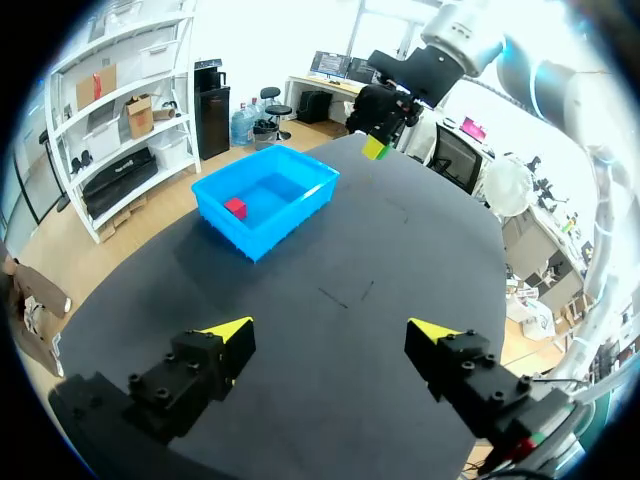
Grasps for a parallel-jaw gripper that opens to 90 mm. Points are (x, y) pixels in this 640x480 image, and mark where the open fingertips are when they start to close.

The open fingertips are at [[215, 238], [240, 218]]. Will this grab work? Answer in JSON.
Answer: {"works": true}

